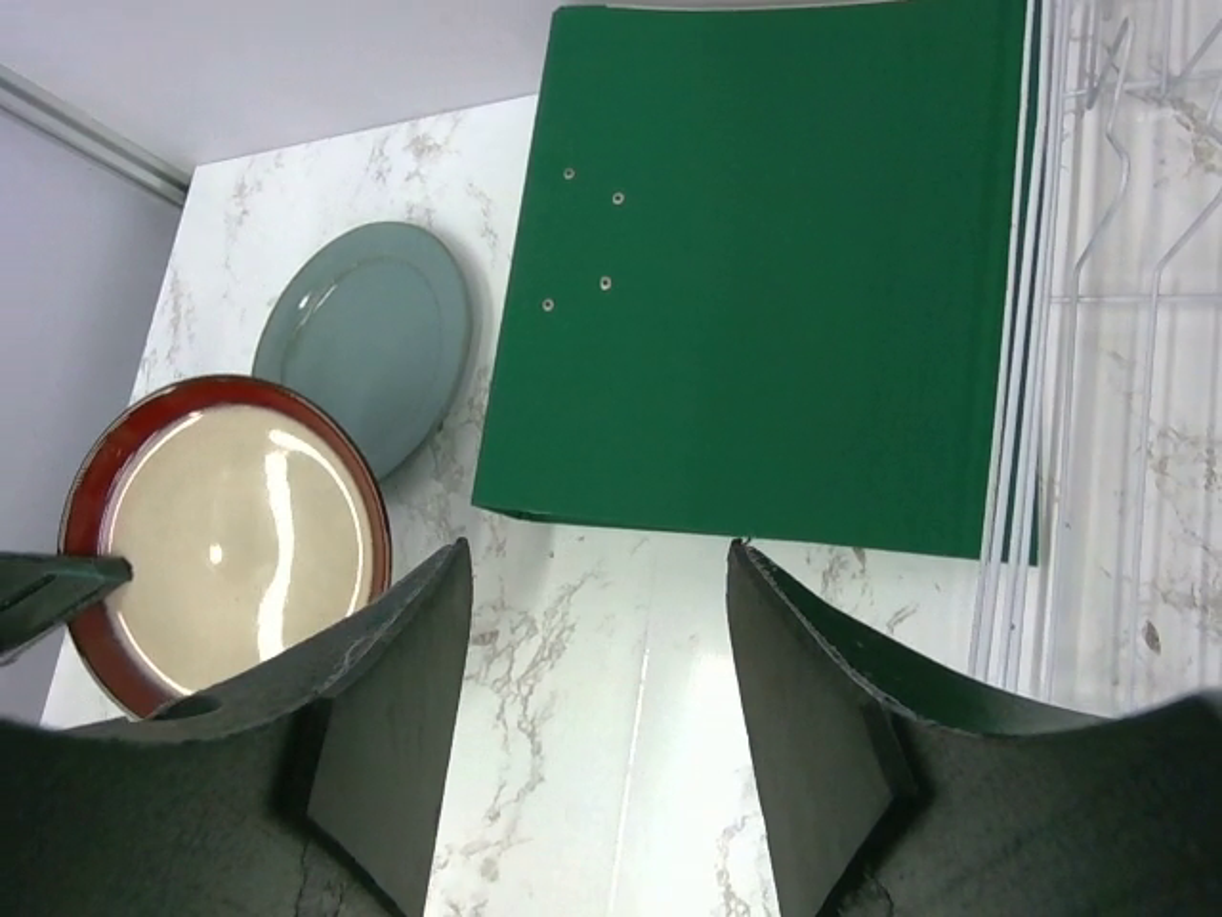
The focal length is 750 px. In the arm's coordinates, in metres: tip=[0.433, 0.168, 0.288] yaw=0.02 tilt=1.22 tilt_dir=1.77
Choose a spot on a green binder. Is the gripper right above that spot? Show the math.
Green binder: pixel (764, 268)
Going straight down, the gripper lands at: (844, 644)
Gap right in the picture ≈ -0.012 m
Gap up in the picture ≈ 0.195 m
Picture right, in the arm's axes = (cos(yaw), sin(yaw)) = (cos(0.02), sin(0.02)) = (1.000, 0.020)
Picture up, in the arm's axes = (-sin(yaw), cos(yaw)) = (-0.020, 1.000)
Move = gap right × picture right + gap up × picture up = -0.012 × (1.000, 0.020) + 0.195 × (-0.020, 1.000) = (-0.016, 0.195) m
Target = tip + move = (0.433, 0.168) + (-0.016, 0.195) = (0.417, 0.363) m
Length of the move = √((-0.016)² + 0.195²) = 0.196 m
Lined up (within 0.02 m)? 0.196 ≥ 0.02, so no
